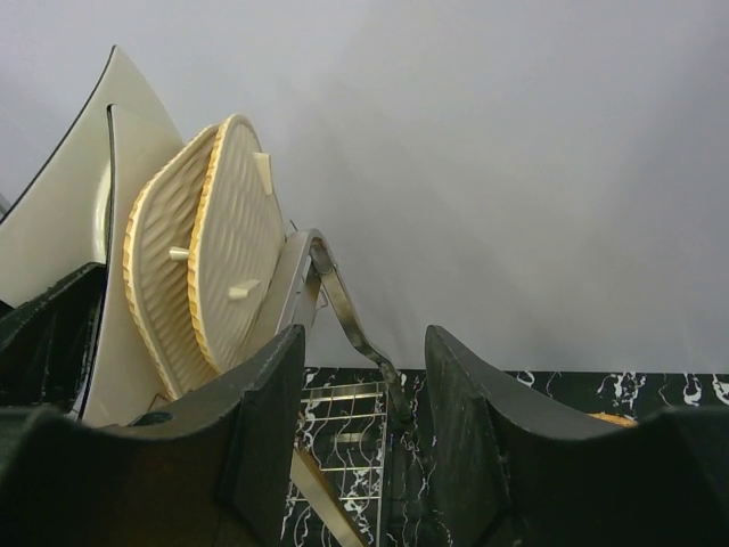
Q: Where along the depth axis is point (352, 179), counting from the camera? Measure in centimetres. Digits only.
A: 54.5
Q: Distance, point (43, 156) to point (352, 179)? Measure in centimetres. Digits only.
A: 46.0
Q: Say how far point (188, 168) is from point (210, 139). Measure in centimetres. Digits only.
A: 3.0
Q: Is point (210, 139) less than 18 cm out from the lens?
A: no
